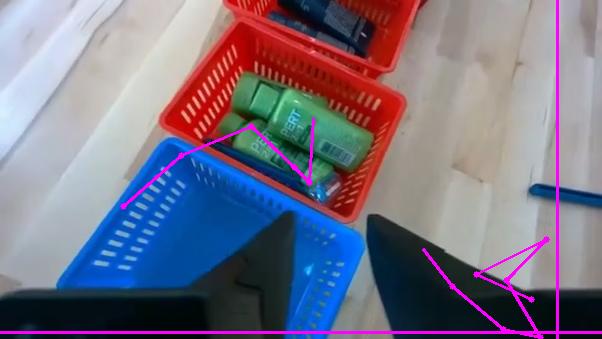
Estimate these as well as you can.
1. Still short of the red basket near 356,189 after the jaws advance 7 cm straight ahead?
yes
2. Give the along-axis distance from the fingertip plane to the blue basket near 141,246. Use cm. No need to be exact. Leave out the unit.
9
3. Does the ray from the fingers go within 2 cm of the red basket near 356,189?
no
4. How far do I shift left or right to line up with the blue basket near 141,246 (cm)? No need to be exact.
left by 13
